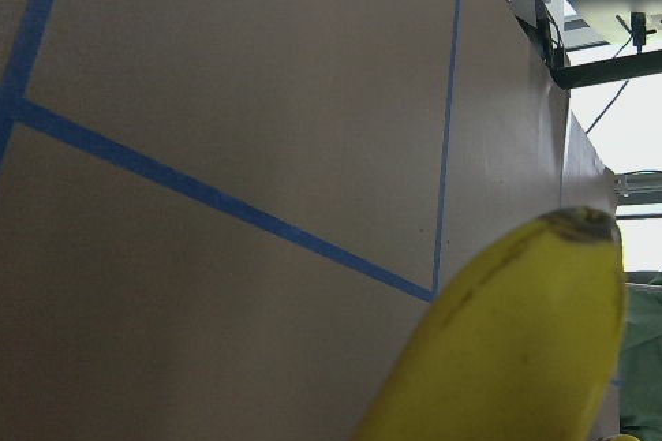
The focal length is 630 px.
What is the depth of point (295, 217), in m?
0.40
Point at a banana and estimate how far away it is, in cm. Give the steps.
Location: (487, 399)
Edges: (418, 325), (590, 422)
Apparent span = sqrt((590 - 418)^2 + (422 - 325)^2) = 197 px
Actual span: about 3.6 cm
Distance = focal length * actual span / apparent span = 630 * 3.6 / 197 = 11.5 cm
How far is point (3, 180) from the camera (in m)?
0.24
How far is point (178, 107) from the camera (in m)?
0.32
